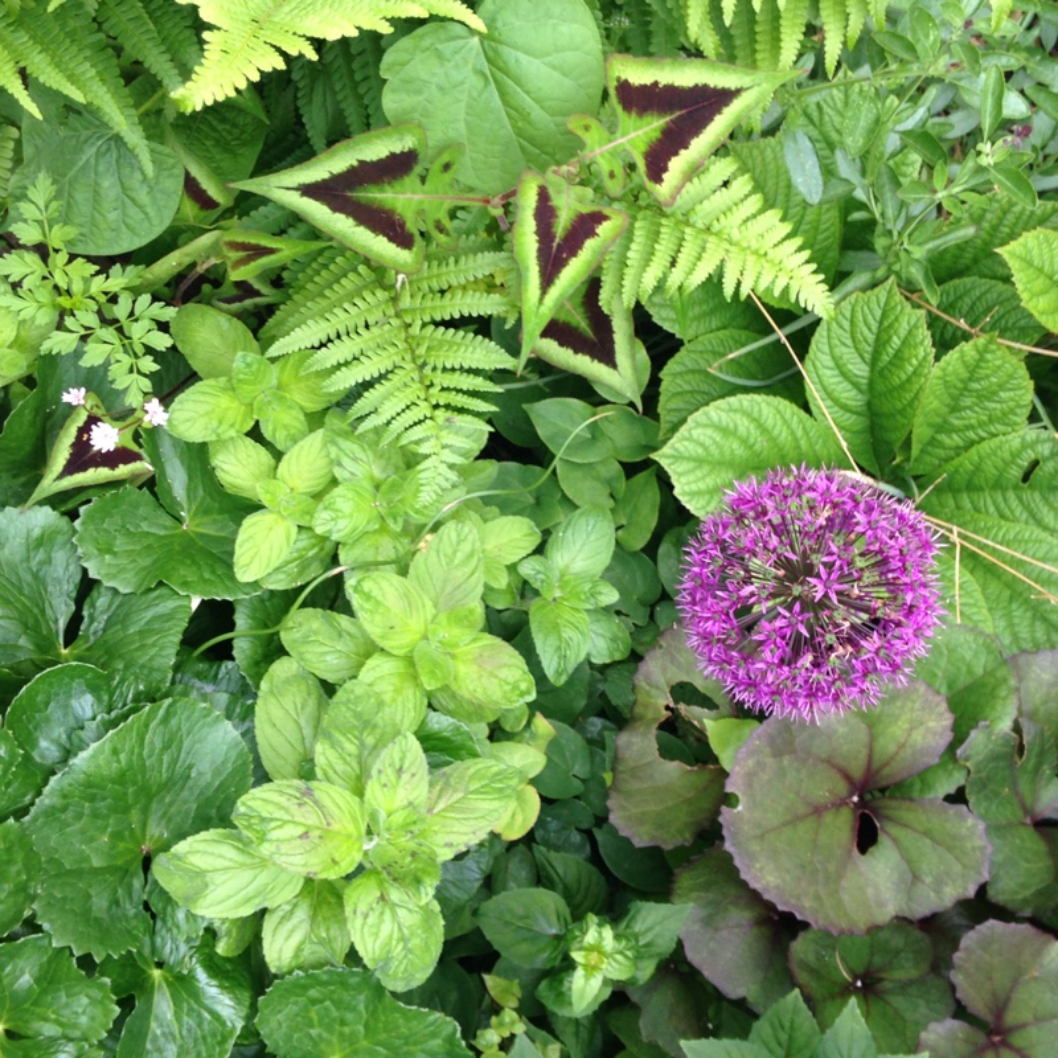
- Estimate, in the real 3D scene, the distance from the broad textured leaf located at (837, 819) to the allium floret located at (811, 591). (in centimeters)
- 10.0 cm
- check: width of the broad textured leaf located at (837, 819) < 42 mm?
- No
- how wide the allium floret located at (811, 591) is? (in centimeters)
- 9.8 cm
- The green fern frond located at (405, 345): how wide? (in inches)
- 3.6 in
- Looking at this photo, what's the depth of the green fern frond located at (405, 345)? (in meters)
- 0.557 m
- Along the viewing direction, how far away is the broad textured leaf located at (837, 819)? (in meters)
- 0.567 m
